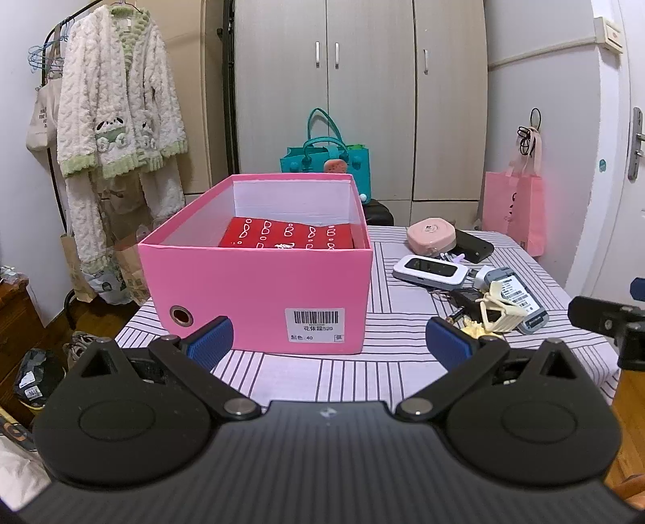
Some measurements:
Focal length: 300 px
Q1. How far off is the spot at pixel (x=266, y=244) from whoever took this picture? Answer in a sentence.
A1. From the viewpoint of this photo, the spot at pixel (x=266, y=244) is 44.5 centimeters away.

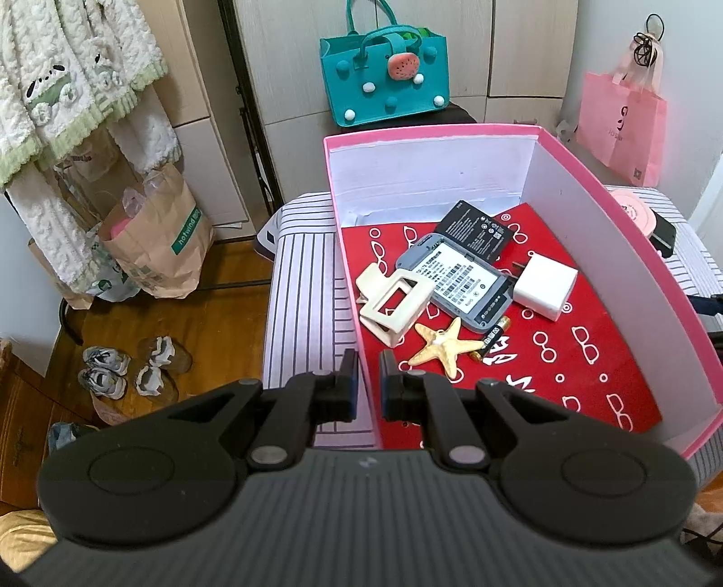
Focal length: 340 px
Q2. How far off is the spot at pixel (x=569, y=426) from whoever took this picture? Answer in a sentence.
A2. From the viewpoint of this photo, the spot at pixel (x=569, y=426) is 6.1 centimeters away.

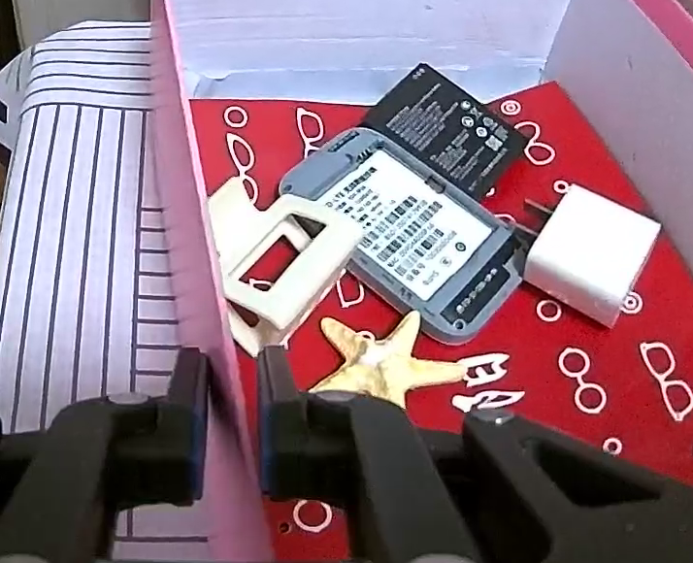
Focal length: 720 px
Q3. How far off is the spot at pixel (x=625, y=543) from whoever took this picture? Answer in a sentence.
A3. From the viewpoint of this photo, the spot at pixel (x=625, y=543) is 6.7 centimeters away.

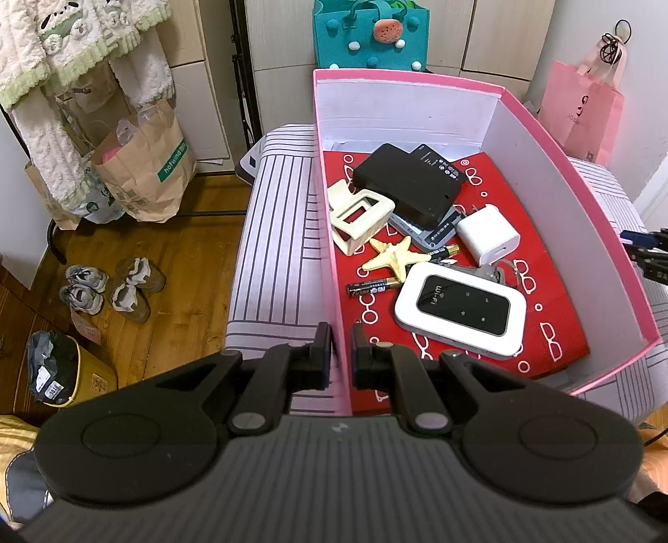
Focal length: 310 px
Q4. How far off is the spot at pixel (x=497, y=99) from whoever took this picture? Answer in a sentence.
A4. From the viewpoint of this photo, the spot at pixel (x=497, y=99) is 27.4 centimeters away.

